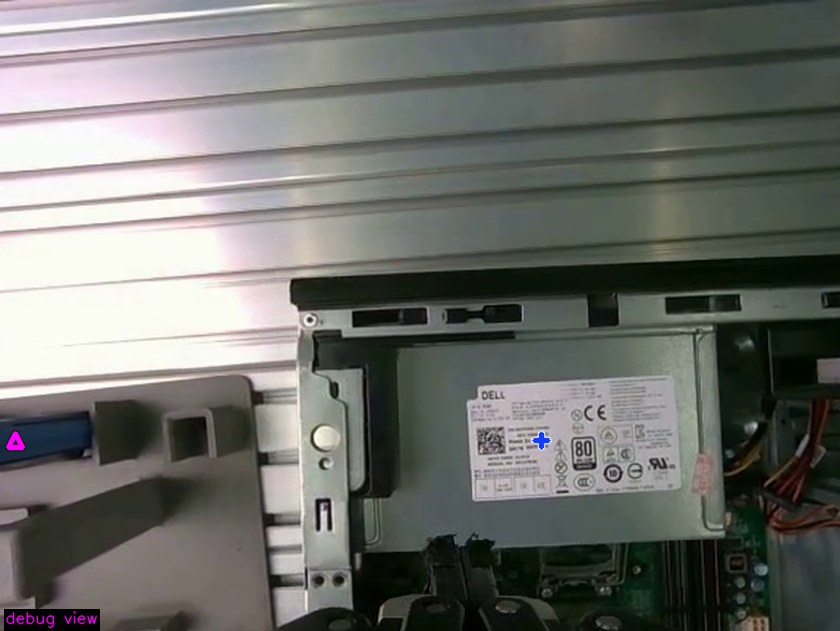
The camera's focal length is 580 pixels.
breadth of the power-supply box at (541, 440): 0.076 meters
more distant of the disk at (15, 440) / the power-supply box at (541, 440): The disk
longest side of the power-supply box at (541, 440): 0.118 meters
